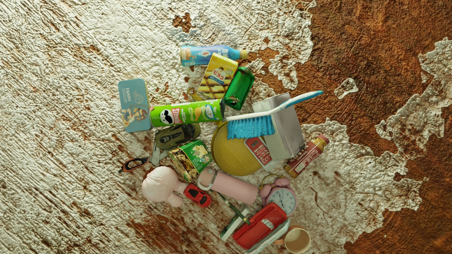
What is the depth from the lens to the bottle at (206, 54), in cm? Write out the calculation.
Edge pixels: (180, 56), (247, 54)
Physical span across the line of sight ≈ 22.0 cm
Span in pixels = sqrt((247 - 180)^2 + (56 - 54)^2) = 67 px
Focal length ≈ 320 px
Depth = focal length * physical span / span in pixels = 320 * 22.0 / 67 = 105.1 cm
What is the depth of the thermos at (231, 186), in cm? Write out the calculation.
Edge pixels: (198, 176), (256, 195)
Physical span across the line of sight ≈ 20.0 cm
Span in pixels = sqrt((256 - 198)^2 + (195 - 176)^2) = 61 px
Depth = focal length * physical span / span in pixels = 320 * 20.0 / 61 = 104.9 cm
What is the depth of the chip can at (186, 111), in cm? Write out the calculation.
Edge pixels: (150, 116), (224, 109)
Physical span across the line of sight ≈ 23.7 cm
Span in pixels = sqrt((224 - 150)^2 + (116 - 109)^2) = 74 px
Depth = focal length * physical span / span in pixels = 320 * 23.7 / 74 = 102.5 cm
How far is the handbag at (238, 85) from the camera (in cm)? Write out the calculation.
Edge pixels: (248, 69), (230, 107)
Physical span across the line of sight ≈ 13.4 cm
Span in pixels = sqrt((248 - 230)^2 + (107 - 69)^2) = 42 px
Depth = focal length * physical span / span in pixels = 320 * 13.4 / 42 = 102.1 cm
